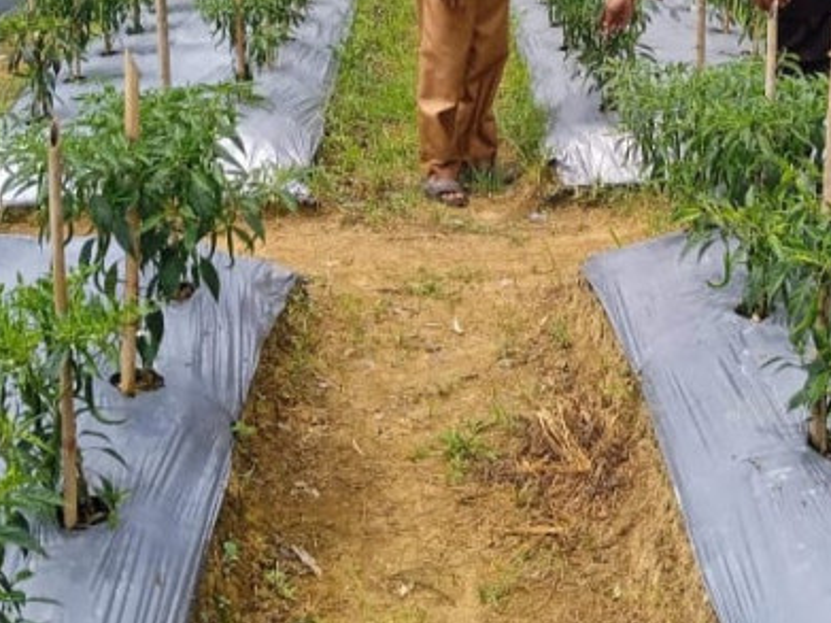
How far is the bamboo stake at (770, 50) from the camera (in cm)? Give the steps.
Opposite edges: (772, 4), (769, 99)
Actual size ≈ 27.4 cm
Size in the image = √((772 − 769)² + (99 − 4)²) = 95 px
Focal length ≈ 1330 px
Depth = focal length × actual size ÷ size in the image = 1330 × 27.4 ÷ 95 = 383.6 cm
